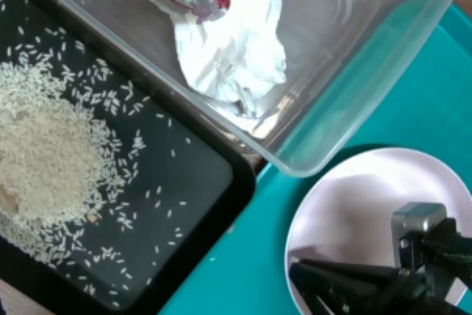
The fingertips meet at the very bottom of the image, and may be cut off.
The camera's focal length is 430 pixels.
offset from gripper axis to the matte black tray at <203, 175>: Left: 0.2 in / down: 3.9 in.
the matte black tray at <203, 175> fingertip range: 10.7 in.
